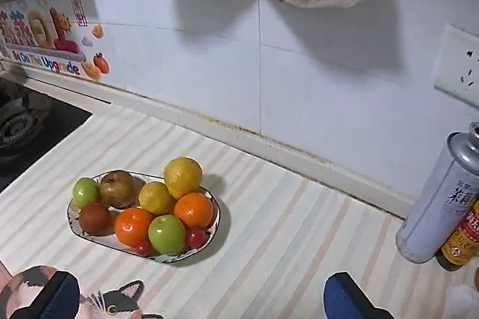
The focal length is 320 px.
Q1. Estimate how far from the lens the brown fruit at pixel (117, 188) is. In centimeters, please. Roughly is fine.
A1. 52 centimeters

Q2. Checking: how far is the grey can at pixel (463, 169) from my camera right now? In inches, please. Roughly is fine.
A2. 11 inches

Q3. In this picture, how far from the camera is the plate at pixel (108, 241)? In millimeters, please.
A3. 507 millimeters

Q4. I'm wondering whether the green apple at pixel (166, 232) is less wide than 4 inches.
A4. yes

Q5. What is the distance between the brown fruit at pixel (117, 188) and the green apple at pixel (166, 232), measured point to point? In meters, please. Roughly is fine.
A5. 0.13 meters

